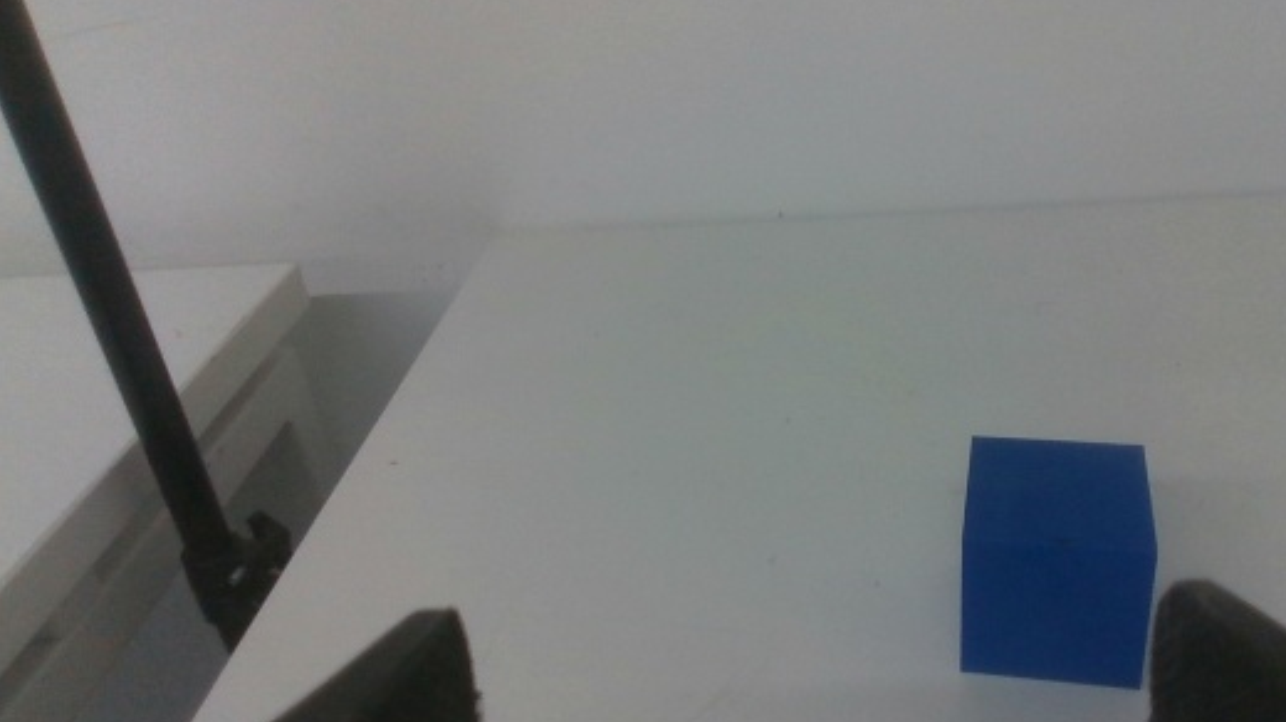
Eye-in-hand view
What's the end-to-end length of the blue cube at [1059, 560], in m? 0.071
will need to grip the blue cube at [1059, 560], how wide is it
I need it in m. 0.050
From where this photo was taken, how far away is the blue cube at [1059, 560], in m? 0.302
